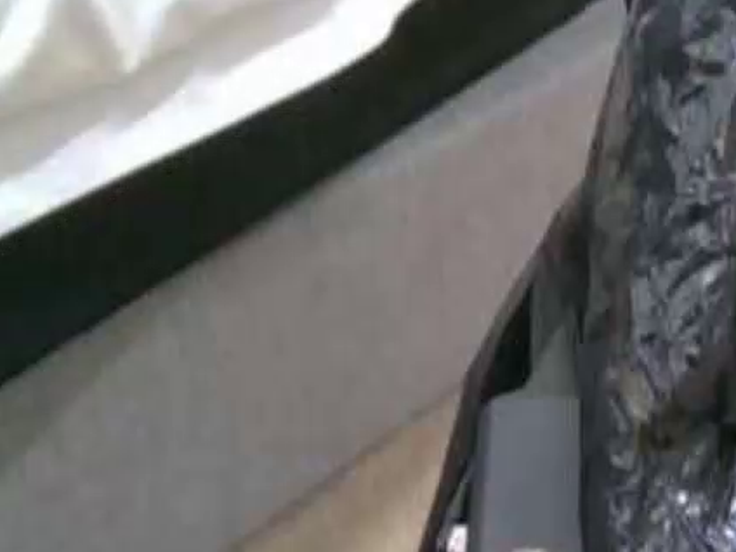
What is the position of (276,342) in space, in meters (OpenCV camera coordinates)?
(-0.054, 0.032, 0.547)

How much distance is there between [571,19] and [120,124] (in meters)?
0.404

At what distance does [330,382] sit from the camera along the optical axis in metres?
0.590

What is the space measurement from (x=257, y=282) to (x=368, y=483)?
0.543ft

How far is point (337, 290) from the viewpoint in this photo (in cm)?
56.3

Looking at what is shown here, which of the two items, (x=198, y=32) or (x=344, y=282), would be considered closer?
(x=198, y=32)

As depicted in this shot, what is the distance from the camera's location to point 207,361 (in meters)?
0.518

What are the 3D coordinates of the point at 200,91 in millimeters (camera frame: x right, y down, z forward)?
(-68, -58, 385)

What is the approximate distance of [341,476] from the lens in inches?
24.76

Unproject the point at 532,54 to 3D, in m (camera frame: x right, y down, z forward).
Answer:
(0.123, -0.124, 0.634)

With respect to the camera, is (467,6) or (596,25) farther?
(596,25)

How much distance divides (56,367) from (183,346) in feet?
0.217

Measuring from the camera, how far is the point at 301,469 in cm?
60.1

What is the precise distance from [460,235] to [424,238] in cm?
3.6

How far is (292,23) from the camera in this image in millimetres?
391

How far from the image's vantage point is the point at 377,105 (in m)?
0.534

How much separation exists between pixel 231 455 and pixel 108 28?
26.7 centimetres

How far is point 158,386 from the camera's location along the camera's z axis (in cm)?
50.5

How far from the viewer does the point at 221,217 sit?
474mm

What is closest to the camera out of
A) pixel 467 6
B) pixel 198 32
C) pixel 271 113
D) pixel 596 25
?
pixel 198 32

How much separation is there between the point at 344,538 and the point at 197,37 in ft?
1.024

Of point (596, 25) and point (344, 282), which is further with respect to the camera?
point (596, 25)

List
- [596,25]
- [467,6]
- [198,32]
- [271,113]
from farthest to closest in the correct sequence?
[596,25] → [467,6] → [271,113] → [198,32]
